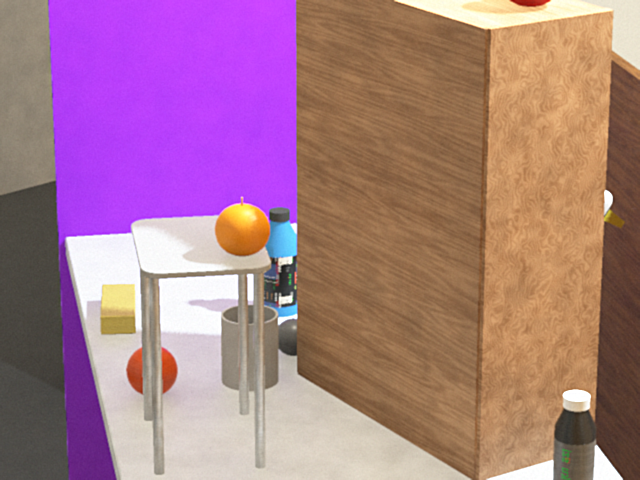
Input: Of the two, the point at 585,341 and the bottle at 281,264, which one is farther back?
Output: Checking the point at 585,341 against the bottle at 281,264, the farther from the camera turns out to be the bottle at 281,264.
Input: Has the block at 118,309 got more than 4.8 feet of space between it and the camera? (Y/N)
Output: Y
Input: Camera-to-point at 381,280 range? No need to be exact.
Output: The camera is separated from the point at 381,280 by 8 feet.
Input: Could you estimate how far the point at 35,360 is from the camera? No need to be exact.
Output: Looking through the camera, the point at 35,360 is about 17 feet away.
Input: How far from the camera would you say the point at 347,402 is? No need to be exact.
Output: The point at 347,402 is at a depth of 9 feet.
